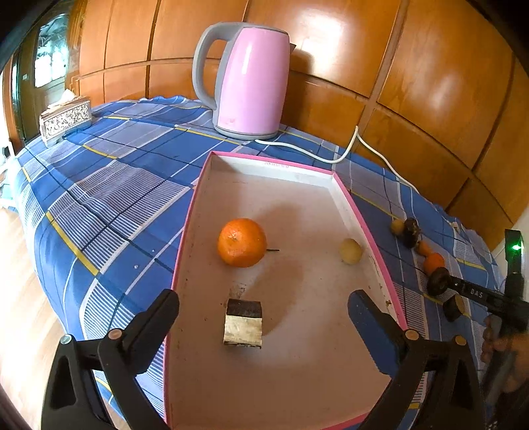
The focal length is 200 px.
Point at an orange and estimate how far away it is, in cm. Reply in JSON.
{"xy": [241, 245], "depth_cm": 15.7}
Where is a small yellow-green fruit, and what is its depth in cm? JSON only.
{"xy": [351, 251], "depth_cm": 19.6}
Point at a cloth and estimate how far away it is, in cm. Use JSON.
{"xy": [103, 199], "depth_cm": 19.9}
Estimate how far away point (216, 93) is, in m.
0.326
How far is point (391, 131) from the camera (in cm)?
40.7
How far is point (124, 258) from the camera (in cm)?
15.6
